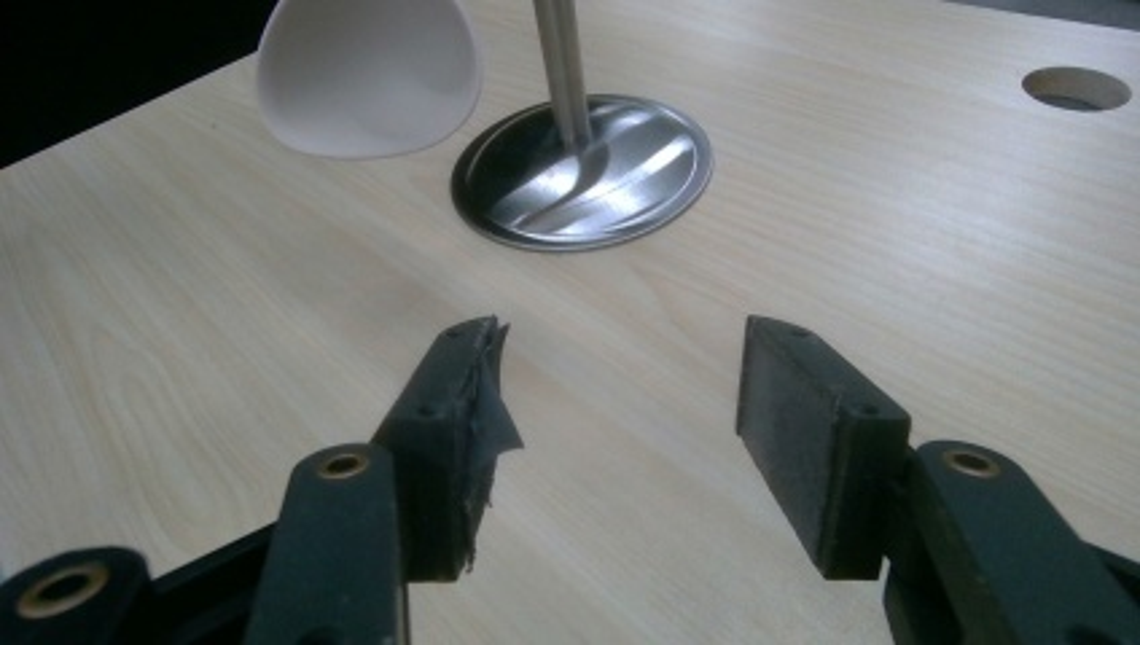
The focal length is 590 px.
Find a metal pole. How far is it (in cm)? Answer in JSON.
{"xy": [563, 68], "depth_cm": 28.5}
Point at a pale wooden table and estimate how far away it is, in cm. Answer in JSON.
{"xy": [200, 337], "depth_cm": 28.0}
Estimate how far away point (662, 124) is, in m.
0.336
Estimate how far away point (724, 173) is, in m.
0.311
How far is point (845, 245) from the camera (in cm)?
26.6
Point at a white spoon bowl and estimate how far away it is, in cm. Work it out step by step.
Pixel: (372, 73)
Opposite edges: (256, 79), (479, 79)
Span in the image = 479 − 256 = 223 px
True span ≈ 7.9 cm
Distance = focal length × true span / span in the image = 590 × 7.9 / 223 = 20.9 cm
